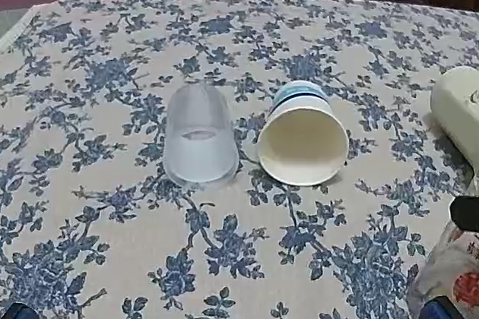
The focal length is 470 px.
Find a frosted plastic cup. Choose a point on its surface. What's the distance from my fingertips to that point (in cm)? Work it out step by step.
Where the fingertips would meet: pixel (230, 294), depth ≈ 13.1 cm
Frosted plastic cup: pixel (200, 141), depth ≈ 36.3 cm
Forward = object depth - fingertip depth = 36.3 - 13.1 = 23.2 cm
Right of the fingertips ≈ -2.4 cm
Down from the fingertips ≈ -5.9 cm
Straight-line distance = √(forward² + right² + down²) = √(23.2² + (-2.4)² + (-5.9)²) = 24.1 cm
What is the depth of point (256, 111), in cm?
47.2
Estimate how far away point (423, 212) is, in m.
0.360
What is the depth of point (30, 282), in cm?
29.7
